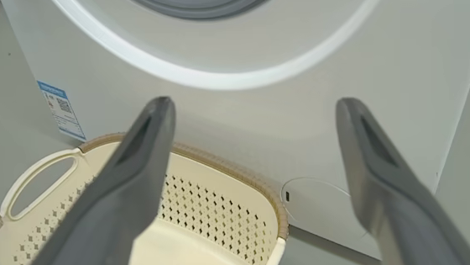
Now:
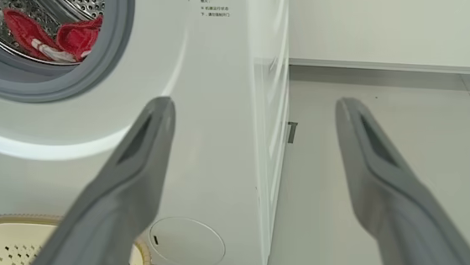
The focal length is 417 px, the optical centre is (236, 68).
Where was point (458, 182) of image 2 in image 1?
out of view
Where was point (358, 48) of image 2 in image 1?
out of view
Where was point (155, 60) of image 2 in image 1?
out of view
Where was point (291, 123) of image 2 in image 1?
hidden
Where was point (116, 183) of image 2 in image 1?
on the gripper
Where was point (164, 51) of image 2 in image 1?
out of view
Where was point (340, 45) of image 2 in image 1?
out of view
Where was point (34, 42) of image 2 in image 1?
out of view
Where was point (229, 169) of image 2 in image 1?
[407, 142]
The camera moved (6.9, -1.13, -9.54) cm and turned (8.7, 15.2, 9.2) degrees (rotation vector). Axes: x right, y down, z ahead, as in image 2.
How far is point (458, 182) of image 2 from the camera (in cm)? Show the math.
Match in image 1: out of view, so can't triangulate
Depth ~ 72.8 cm
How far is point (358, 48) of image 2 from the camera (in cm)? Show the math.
Match in image 1: out of view, so can't triangulate
Depth ~ 97.6 cm
